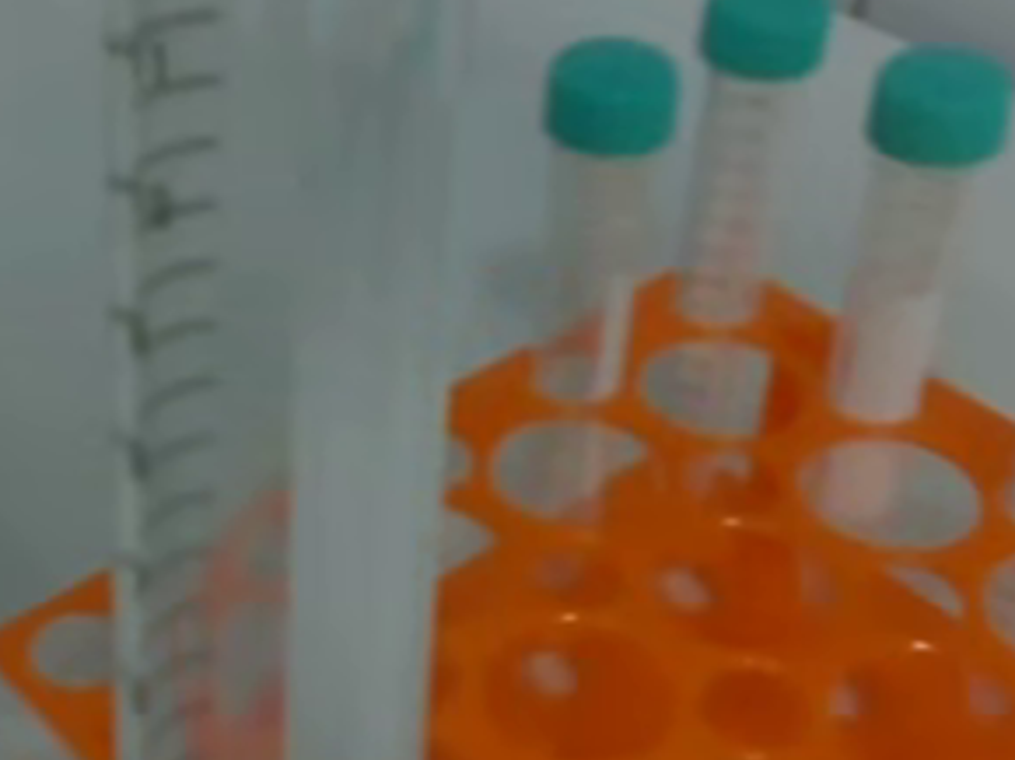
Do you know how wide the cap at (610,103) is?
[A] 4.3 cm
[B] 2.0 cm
[B] 2.0 cm
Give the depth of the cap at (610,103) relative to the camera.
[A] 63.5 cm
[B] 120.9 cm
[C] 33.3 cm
[C] 33.3 cm
